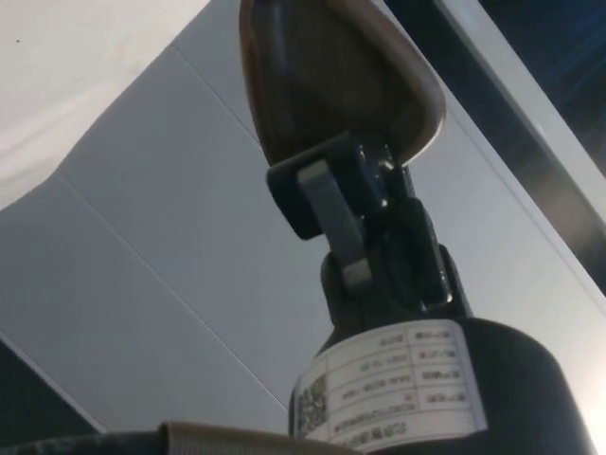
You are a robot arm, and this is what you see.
[request] Need depth of pixel [470, 141] from the camera. Give it in m. Reply in plain English.
[reply] About 1.3 m.
[request] Which of these two is further from the camera: pixel [226, 126], pixel [516, 83]? Reply in plain English.
[reply] It's pixel [516, 83].
[request] Where along the depth axis is pixel [36, 241], counting from the camera, in m? Reply in plain English.
[reply] Close to 1.2 m.
[request] Less than 2.6 m from the camera: is that where pixel [38, 430] is? Write 1 for yes and 0 for no.
[reply] 1
[request] Would you say pixel [222, 269] sits under 0.68 m away from the camera? Write 1 for yes and 0 for no.
[reply] 0
[request] What is the depth value of pixel [15, 284], in m? Reply in plain English.
[reply] 1.3 m, roughly.
[request] Judging from the image, how far is pixel [516, 83] from pixel [470, 141], in m? Reply in plain English.
[reply] My estimate is 0.5 m.
